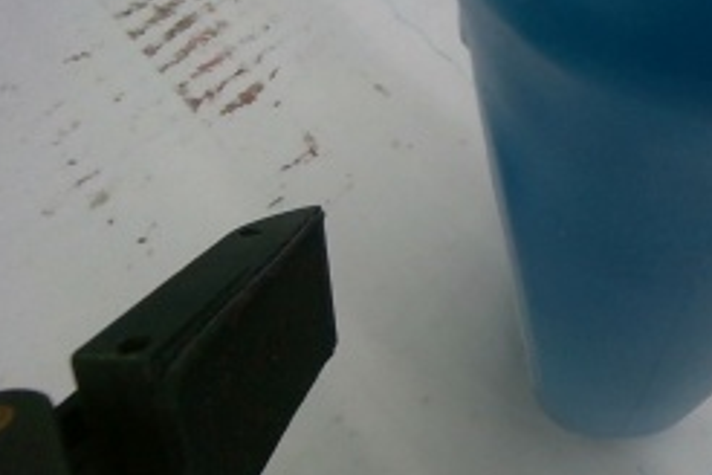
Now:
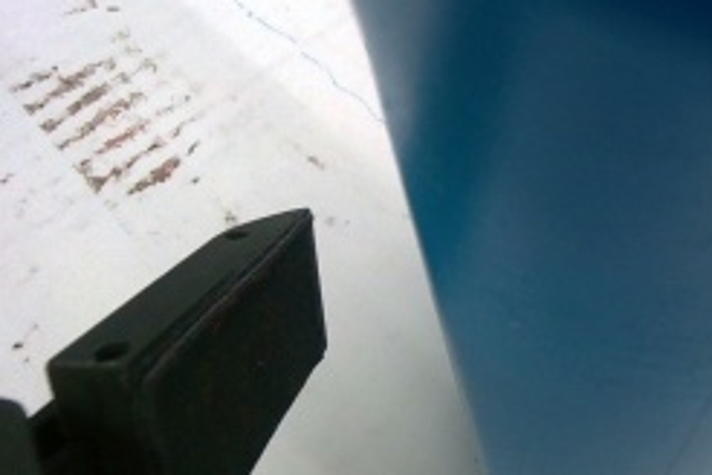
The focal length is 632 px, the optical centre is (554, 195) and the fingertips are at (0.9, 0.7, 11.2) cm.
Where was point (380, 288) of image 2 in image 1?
[439, 205]
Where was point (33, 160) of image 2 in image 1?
[139, 81]
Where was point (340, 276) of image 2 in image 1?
[404, 193]
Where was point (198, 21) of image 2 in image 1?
out of view
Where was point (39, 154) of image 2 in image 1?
[143, 76]
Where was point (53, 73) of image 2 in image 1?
[149, 2]
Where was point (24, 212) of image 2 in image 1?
[137, 128]
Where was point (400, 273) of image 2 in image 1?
[461, 192]
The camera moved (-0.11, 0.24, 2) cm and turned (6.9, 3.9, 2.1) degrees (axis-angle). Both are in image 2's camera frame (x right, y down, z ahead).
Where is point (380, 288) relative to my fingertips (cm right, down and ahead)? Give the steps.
In image 1: (439, 205)
Lens distortion: small
With the camera's turn undone = (439, 205) rotated by (-6.9, -3.9, -2.1) degrees = (394, 288)
Shift in x = 394 − 380 = 14 px
Pixels from centre = 394 − 554 = -160 px
Depth = (focal length × move right − pixels from centre × move ahead) / shift = (632 × (-0.11) − (-160) × 2) / 14 = (-69.52 − (-320)) / 14 = 250.48 / 14 = 17.9 cm
Right of the camera = (x − centre x) × depth / focal length = (380 − 554) × 17.9 / 632 = -4.9 cm
Down from the camera = (y − centre y) × depth / focal length = (288 − 195) × 17.9 / 632 = 2.6 cm
From the fingertips = (right, down, depth) − fingertips = (-4.9, 2.6, 17.9) − (0.9, 0.7, 11.2) = (-5.8, 1.9, 6.7) cm
Is that point where the fingertips would close? no
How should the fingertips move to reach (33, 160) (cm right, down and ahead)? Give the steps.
In image 1: (139, 81)
Lens distortion: small
With the camera's turn undone = (139, 81) rotated by (-6.9, -3.9, -2.1) degrees = (78, 171)
Shift in x = 78 − 33 = 45 px
Pixels from centre = 78 − 554 = -476 px
Depth = (focal length × move right − pixels from centre × move ahead) / shift = (632 × (-0.11) − (-476) × 2) / 45 = (-69.52 − (-952)) / 45 = 882.48 / 45 = 19.6 cm
Right of the camera ≈ -16.4 cm
Down from the camera ≈ -1.1 cm
From the fingertips = (right, down, depth) − fingertips = (-16.4, -1.1, 19.6) − (0.9, 0.7, 11.2) = (-17.3, -1.8, 8.4) cm
Is that point where the fingertips would close? no
